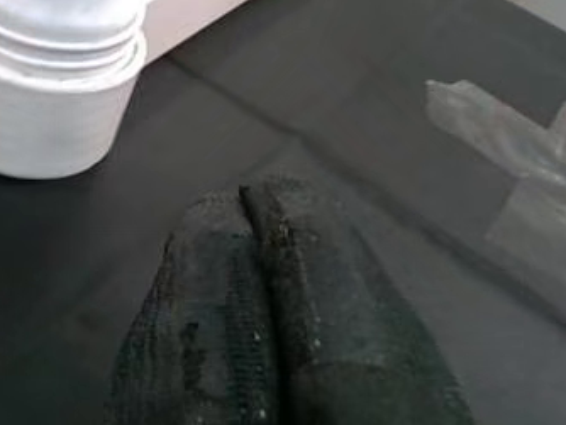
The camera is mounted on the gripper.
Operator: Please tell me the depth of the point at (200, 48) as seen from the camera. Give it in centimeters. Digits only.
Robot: 29.1
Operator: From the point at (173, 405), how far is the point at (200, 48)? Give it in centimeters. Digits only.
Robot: 24.8
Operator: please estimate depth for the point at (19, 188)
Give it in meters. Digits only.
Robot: 0.185
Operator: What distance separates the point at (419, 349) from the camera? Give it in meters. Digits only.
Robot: 0.066
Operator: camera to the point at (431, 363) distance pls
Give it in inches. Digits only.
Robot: 2.6
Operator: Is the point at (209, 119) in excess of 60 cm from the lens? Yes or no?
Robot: no
